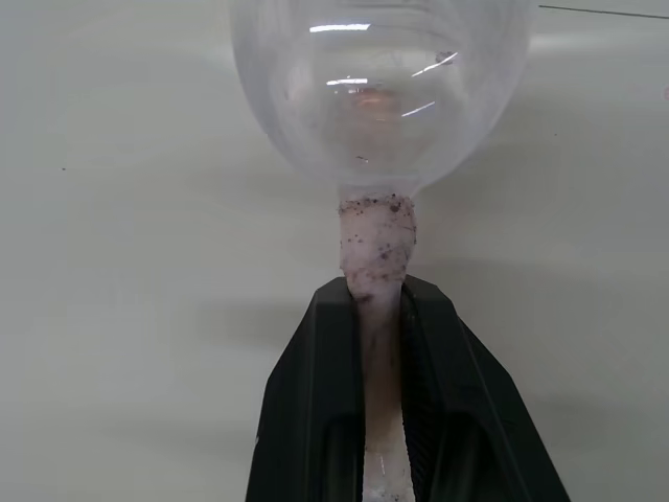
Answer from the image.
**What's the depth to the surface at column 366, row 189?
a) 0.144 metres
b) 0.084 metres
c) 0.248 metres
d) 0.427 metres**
b

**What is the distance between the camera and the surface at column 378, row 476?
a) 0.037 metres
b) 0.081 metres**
b

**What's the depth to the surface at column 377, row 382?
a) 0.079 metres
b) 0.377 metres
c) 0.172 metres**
a

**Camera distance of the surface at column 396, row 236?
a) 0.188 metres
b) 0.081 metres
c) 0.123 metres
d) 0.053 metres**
b

